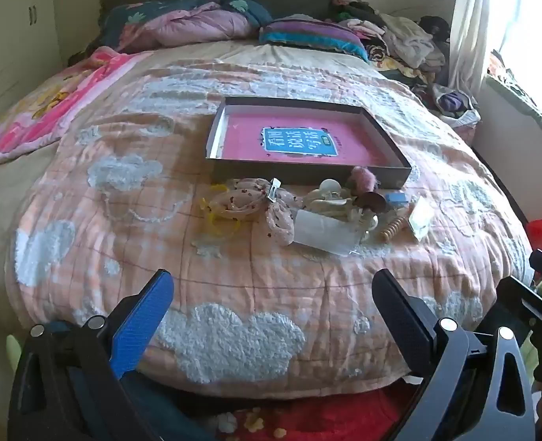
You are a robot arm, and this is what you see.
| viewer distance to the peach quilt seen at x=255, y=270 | 25.2 centimetres |
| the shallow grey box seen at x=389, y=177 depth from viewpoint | 32.9 centimetres |
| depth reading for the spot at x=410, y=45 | 121.3 centimetres |
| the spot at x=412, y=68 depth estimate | 135.7 centimetres |
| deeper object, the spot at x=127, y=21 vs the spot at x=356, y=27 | the spot at x=356, y=27 |
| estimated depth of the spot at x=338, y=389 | 23.6 centimetres |
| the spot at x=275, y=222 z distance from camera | 24.8 centimetres |
